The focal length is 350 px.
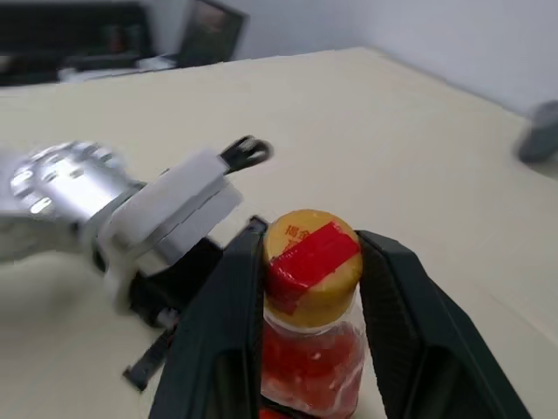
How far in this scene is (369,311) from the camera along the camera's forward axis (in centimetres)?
8.4

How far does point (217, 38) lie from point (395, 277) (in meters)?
0.947

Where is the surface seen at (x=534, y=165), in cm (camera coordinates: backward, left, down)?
(-45.5, -34.9, -5.9)

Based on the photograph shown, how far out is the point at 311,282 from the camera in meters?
0.082

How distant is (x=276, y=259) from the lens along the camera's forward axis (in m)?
0.086

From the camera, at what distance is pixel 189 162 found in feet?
0.456

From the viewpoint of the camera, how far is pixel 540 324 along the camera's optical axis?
0.270 meters

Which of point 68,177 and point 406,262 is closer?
point 406,262

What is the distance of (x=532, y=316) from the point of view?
27.5 centimetres

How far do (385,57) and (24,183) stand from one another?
77.2 cm

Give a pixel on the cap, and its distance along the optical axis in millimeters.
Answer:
[311, 257], 86 millimeters

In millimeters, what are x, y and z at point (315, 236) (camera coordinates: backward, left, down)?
(-90, -11, 7)

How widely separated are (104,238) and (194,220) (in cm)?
4.8

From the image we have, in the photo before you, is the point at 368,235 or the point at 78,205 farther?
the point at 78,205

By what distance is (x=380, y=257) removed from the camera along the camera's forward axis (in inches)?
3.04

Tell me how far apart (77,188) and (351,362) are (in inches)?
6.30

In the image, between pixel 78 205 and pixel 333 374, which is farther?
pixel 78 205

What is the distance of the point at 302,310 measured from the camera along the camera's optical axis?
86mm
